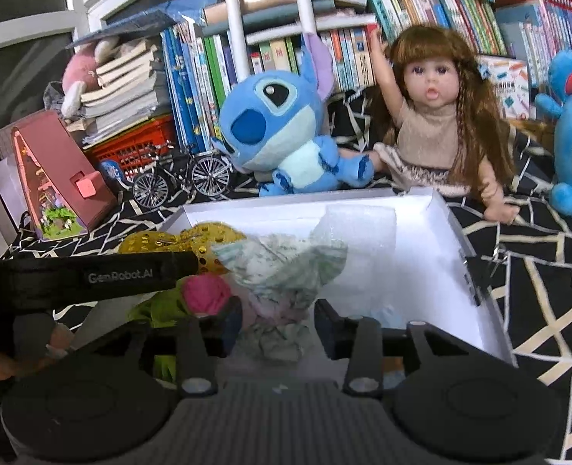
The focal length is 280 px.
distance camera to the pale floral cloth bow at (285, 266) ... 14.5 cm
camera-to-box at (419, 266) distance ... 21.9 cm
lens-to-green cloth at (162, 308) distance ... 15.7 cm
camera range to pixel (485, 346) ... 13.7 cm
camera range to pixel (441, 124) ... 28.3 cm
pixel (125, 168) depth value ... 49.3 cm
